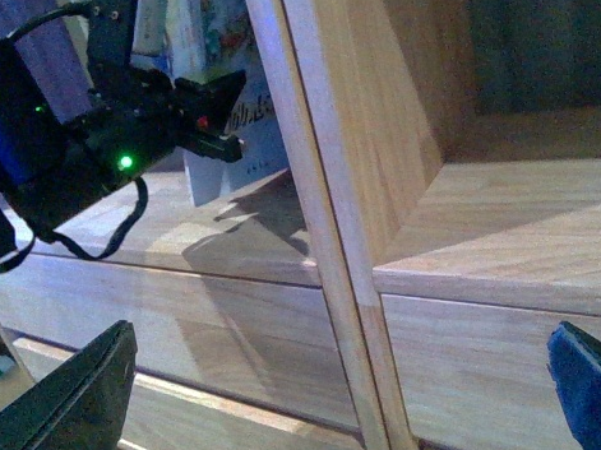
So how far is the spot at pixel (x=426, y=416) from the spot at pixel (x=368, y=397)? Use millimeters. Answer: Roughly 46 millimeters
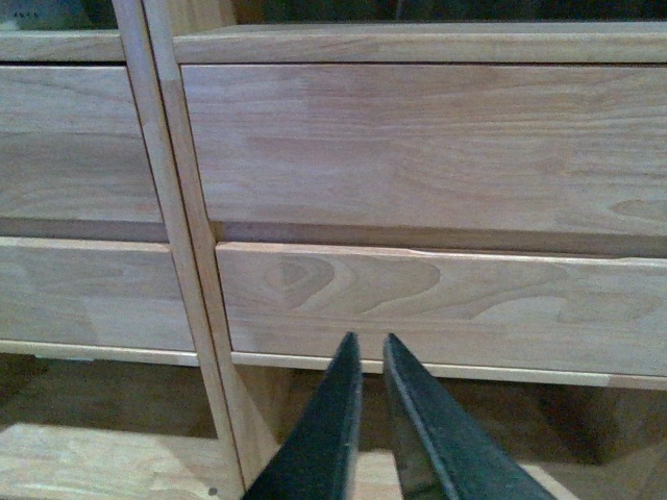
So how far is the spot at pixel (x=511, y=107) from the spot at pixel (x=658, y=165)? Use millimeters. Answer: Roughly 132 millimeters
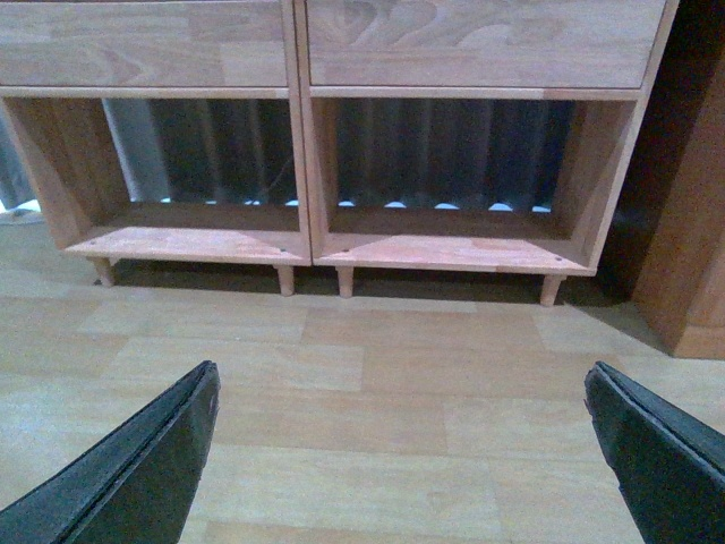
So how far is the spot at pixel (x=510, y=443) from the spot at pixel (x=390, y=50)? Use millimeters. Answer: Roughly 683 millimeters
